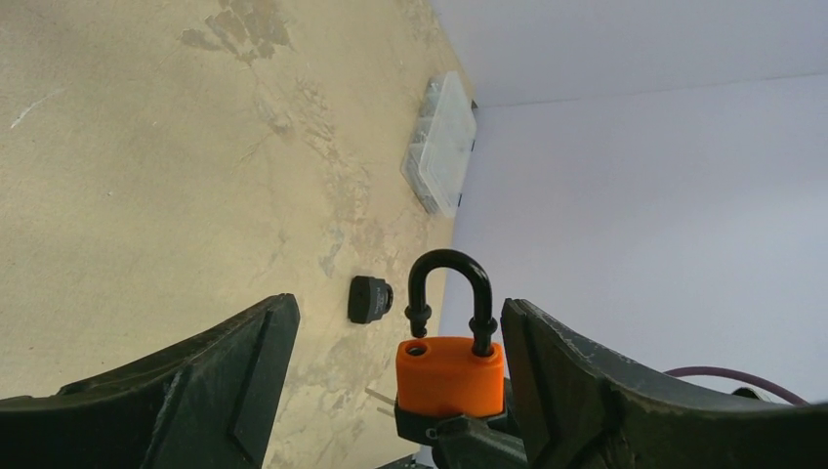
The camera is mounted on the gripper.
[request] whats the distance gripper tips -> the padlock located at (449, 366)
[cm] Just the number.
[reply] 3.1
